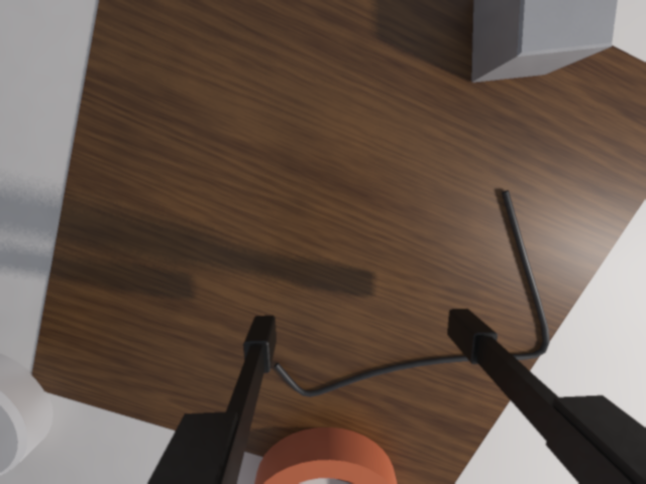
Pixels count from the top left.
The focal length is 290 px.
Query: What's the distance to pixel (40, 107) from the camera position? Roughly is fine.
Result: 15 centimeters
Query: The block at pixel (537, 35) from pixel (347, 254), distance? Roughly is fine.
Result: 13 centimeters
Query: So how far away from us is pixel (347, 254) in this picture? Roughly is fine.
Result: 18 centimeters
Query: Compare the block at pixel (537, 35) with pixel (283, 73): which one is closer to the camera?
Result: The block at pixel (537, 35)
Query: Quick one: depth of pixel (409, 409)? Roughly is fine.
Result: 20 centimeters
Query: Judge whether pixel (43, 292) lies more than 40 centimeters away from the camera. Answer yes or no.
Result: No
